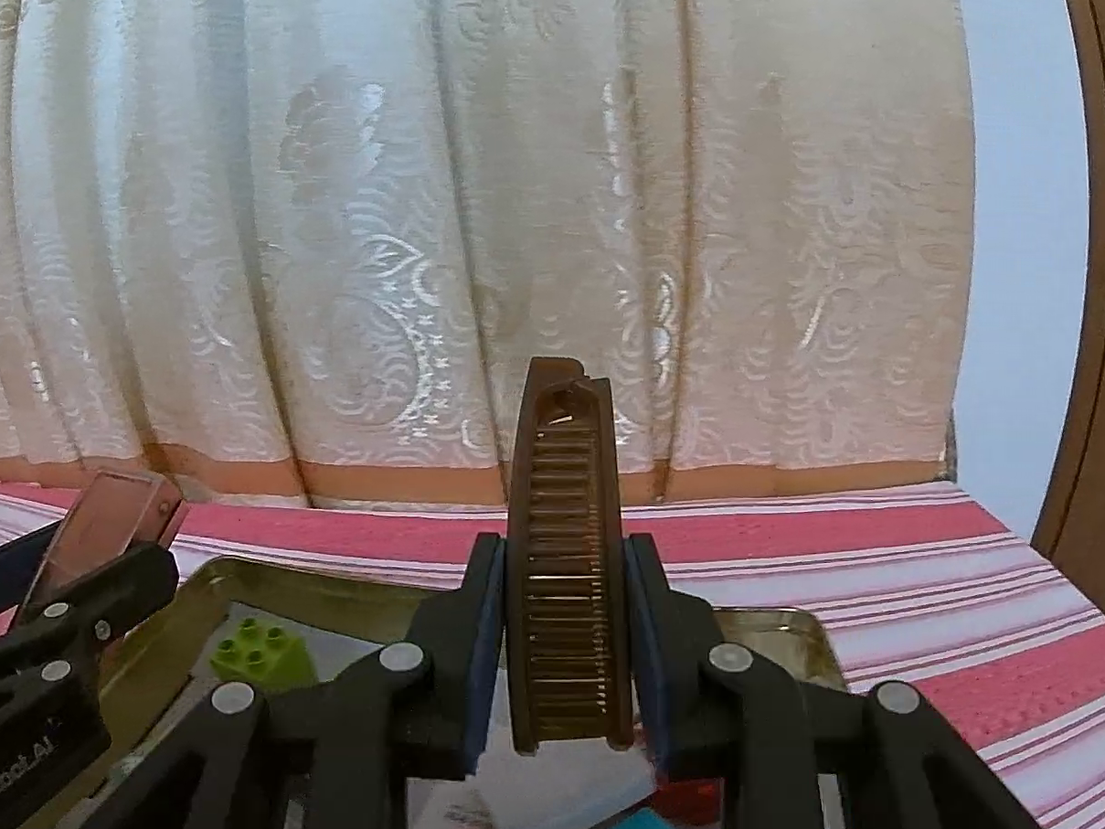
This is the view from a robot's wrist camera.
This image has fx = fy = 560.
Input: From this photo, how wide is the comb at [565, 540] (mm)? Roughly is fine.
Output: 24 mm
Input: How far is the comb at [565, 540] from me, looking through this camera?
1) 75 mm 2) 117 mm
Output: 2
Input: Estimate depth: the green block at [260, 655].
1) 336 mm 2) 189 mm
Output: 2
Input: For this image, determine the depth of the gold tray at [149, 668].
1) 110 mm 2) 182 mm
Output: 2
